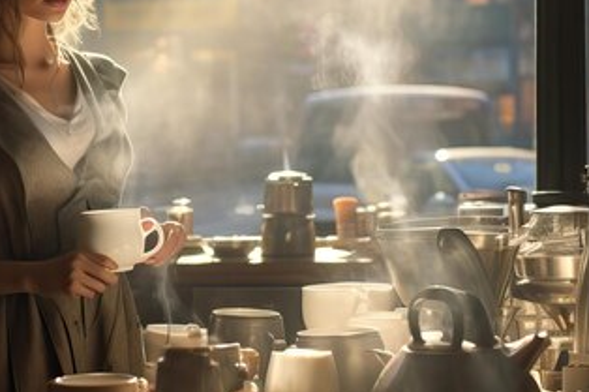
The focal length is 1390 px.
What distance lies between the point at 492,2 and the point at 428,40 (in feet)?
0.80

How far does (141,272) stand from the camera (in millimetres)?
4007

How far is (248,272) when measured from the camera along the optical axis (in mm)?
4056

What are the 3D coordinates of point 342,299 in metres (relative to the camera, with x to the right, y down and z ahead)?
(0.08, 0.17, 2.34)

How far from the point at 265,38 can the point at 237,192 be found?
0.61m

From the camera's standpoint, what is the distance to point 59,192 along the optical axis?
8.02 feet

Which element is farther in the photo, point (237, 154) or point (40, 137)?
point (237, 154)

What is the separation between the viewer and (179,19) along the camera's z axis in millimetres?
5064

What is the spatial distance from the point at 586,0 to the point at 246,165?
1.33 m

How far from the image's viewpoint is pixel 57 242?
2452mm

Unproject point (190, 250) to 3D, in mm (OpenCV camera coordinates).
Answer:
(-325, 170, 4340)

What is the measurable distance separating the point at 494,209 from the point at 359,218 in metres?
0.70

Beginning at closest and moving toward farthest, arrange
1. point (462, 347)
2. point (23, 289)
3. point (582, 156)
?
point (462, 347), point (23, 289), point (582, 156)

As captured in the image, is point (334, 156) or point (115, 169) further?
point (334, 156)

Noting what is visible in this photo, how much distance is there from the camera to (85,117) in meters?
2.53

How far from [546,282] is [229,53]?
9.36 feet

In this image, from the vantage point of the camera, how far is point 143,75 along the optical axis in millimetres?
4853

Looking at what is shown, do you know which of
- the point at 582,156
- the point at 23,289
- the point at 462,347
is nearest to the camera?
the point at 462,347

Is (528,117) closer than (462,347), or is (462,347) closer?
(462,347)

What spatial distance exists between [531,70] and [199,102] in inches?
47.8

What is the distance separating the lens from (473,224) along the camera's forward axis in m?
2.87

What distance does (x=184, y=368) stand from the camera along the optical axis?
183 centimetres

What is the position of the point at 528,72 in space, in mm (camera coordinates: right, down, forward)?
(735, -392, 4441)
